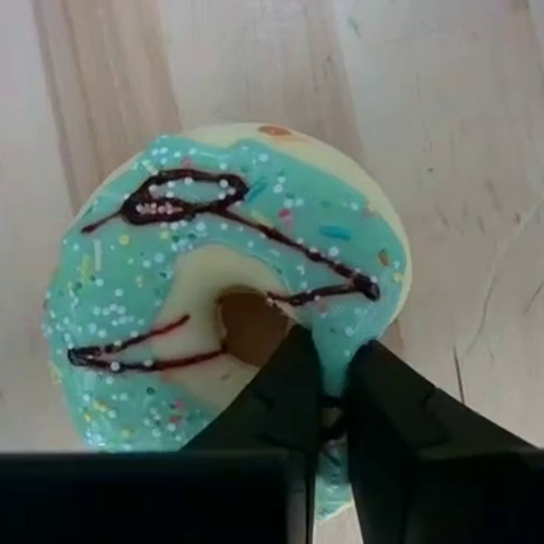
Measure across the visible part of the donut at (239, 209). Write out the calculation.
Real size ~ 7.6 cm
Edge pixels: (42, 328), (401, 226)
Size in the image = sqrt((401 - 42)**2 + (328 - 226)**2) = 373 px
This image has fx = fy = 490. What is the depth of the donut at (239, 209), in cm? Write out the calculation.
Depth = focal length * real size / size in the image = 490 * 7.6 / 373 = 10.0 cm
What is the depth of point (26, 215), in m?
0.13
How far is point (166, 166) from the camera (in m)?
0.10
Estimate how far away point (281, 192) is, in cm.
9.1
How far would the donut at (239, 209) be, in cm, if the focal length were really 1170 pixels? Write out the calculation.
Depth = focal length * real size / size in the image = 1170 * 7.6 / 373 = 23.8 cm
